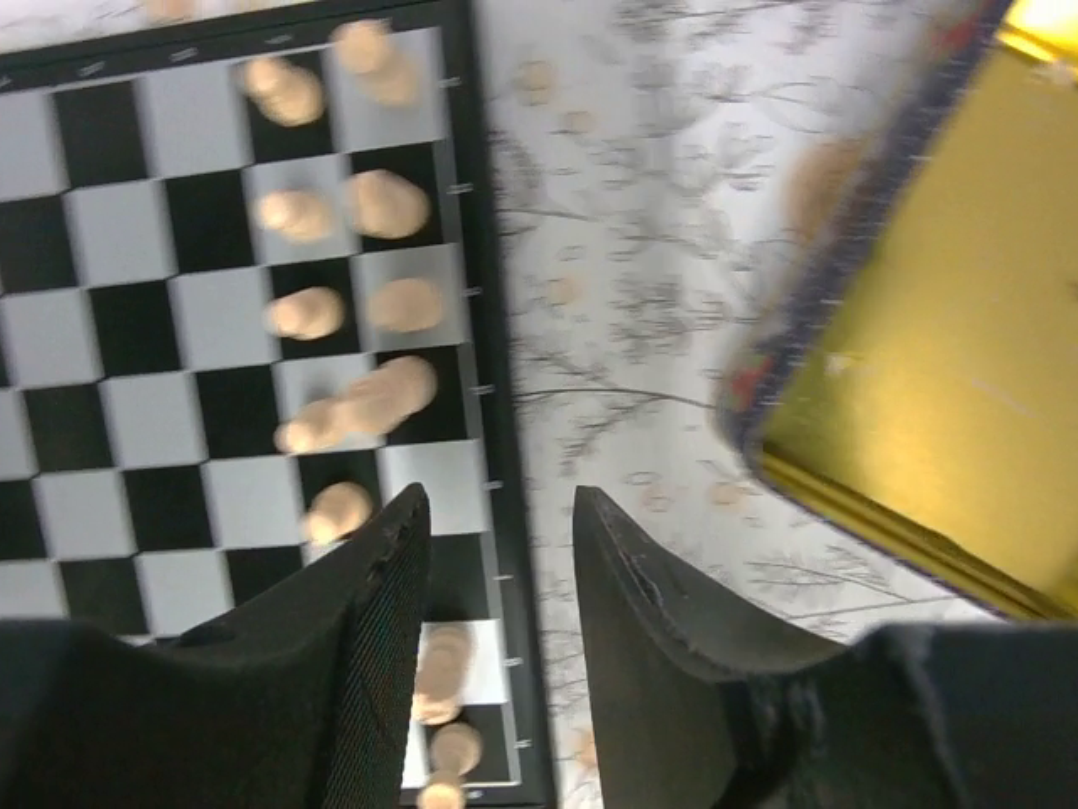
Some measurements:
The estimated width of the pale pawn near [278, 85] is 17 millimetres.
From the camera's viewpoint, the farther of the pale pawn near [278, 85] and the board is the board.
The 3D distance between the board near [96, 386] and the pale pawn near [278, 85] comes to 122 millimetres.
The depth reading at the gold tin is 233 millimetres.
